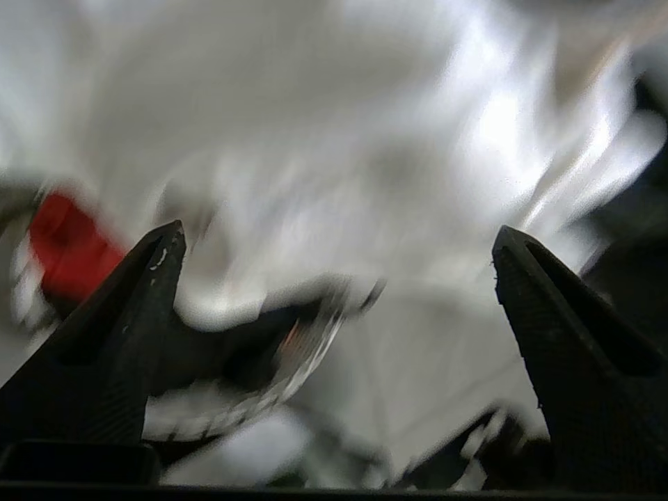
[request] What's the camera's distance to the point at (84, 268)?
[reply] Around 44.0cm
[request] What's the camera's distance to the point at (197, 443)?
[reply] Around 56.7cm
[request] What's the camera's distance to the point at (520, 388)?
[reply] Around 143.8cm
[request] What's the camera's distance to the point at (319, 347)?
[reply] Around 62.4cm
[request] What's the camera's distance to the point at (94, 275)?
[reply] Around 44.2cm
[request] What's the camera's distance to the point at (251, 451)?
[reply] Around 61.9cm
